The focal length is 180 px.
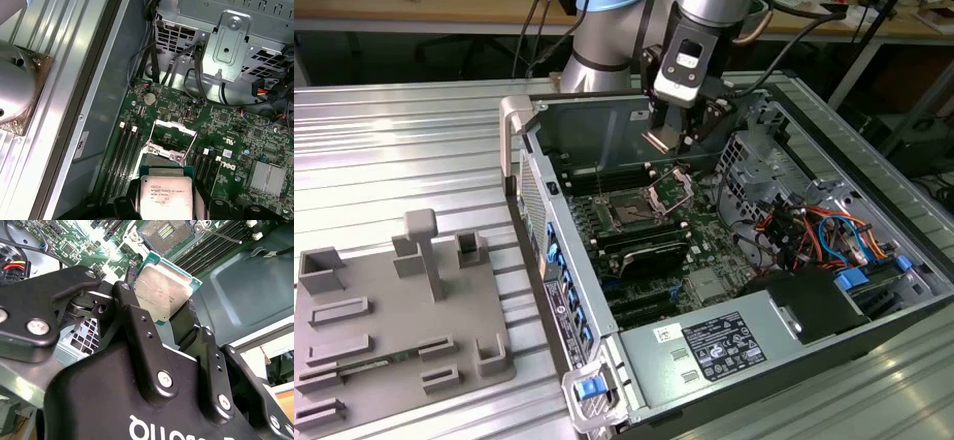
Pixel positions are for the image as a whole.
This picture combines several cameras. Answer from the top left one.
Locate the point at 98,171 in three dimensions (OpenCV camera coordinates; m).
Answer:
(-0.079, 0.095, 0.298)

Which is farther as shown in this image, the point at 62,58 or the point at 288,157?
the point at 62,58

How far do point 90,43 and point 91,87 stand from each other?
0.739 ft

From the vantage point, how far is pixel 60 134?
15.5 cm

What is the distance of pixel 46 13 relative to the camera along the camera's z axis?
0.356 m

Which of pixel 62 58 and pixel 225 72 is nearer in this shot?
pixel 225 72

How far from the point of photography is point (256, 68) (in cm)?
27.7

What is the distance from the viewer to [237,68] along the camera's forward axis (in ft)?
0.719

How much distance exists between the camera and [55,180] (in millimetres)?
153

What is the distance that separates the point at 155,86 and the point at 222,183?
191 millimetres

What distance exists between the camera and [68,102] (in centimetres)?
33.8

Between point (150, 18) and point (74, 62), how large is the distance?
0.165 meters

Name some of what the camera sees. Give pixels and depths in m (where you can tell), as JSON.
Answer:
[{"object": "grey heatsink chip", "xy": [264, 176], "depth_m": 0.273}, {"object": "cpu cover", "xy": [175, 126]}, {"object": "metal drive cage", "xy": [229, 46], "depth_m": 0.222}]

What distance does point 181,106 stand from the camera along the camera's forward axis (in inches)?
11.84

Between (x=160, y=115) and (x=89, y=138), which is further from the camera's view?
(x=160, y=115)

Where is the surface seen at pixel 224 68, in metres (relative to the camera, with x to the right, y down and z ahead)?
(0.095, -0.055, 0.220)

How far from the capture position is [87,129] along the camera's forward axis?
17.7 cm

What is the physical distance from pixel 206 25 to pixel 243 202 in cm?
26.4
